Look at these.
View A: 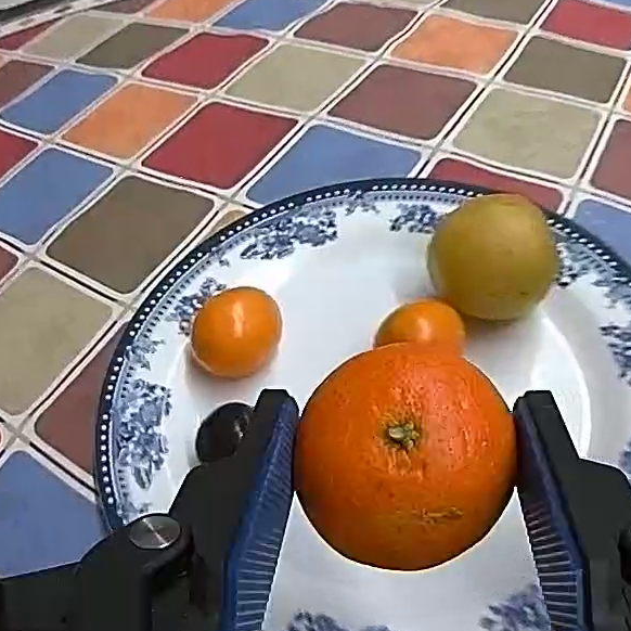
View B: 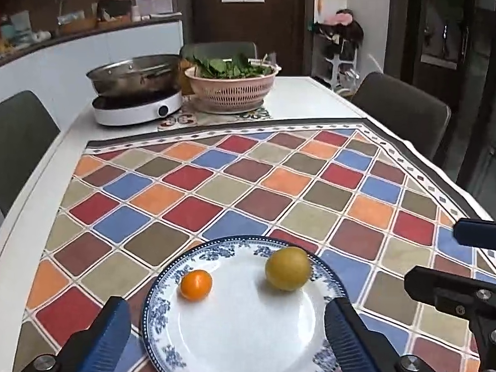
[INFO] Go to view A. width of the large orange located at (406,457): 0.038 m.
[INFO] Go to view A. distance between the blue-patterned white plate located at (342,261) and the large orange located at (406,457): 0.190 m.
